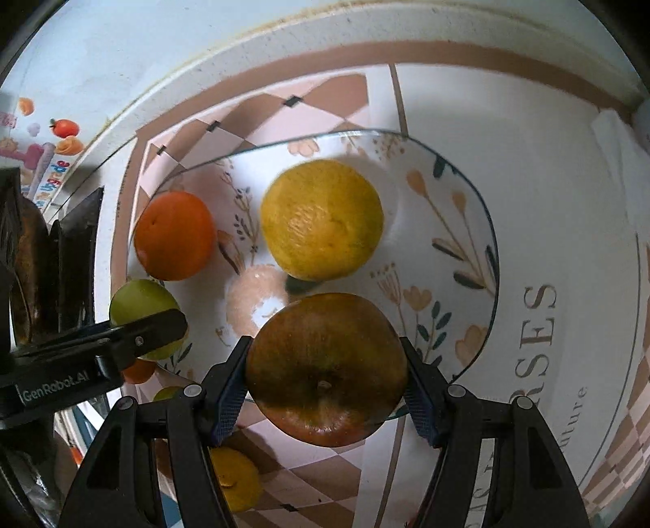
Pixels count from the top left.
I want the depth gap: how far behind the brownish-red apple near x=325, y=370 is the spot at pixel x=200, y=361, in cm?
9.4 cm.
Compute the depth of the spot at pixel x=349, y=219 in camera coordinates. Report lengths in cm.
9.8 cm.
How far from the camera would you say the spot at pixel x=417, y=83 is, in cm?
13.6 cm.
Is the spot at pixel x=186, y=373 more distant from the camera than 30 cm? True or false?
False.
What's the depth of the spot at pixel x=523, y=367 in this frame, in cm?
11.4 cm.
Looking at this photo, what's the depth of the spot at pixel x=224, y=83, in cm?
18.7 cm.
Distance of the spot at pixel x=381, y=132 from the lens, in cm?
11.6 cm.
